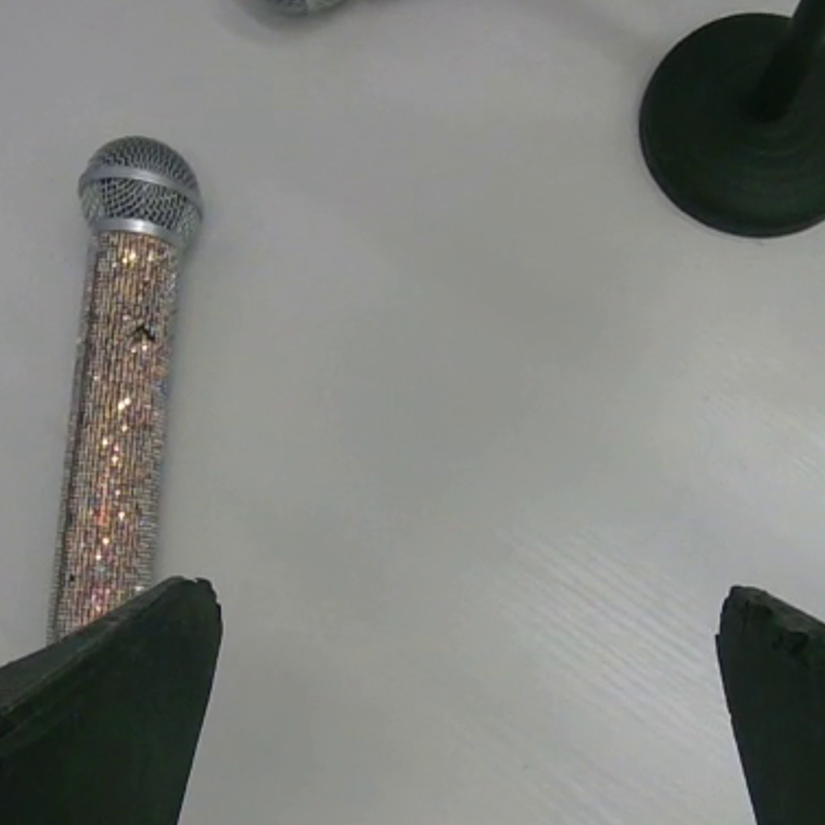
fingertip-to-microphone seen at (141, 198) distance ... 0.29 m.
